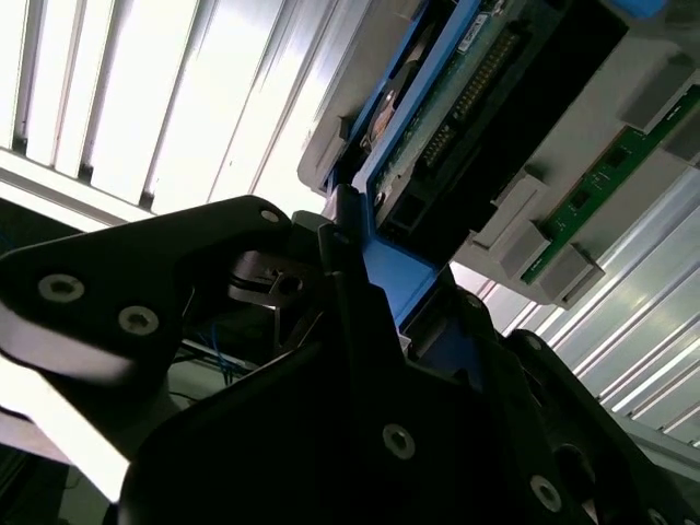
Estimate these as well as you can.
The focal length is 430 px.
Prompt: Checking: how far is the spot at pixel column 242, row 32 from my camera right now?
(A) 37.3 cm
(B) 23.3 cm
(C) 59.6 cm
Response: (B)

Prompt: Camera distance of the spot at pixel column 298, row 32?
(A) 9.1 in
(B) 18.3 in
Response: (A)

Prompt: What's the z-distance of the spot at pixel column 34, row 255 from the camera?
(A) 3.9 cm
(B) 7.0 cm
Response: (B)

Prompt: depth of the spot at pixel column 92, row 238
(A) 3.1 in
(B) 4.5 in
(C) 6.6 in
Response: (A)

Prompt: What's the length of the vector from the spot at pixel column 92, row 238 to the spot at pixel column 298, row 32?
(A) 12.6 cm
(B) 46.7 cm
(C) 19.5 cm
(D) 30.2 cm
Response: (C)

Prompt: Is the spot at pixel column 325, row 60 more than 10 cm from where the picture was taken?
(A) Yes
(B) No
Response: (A)

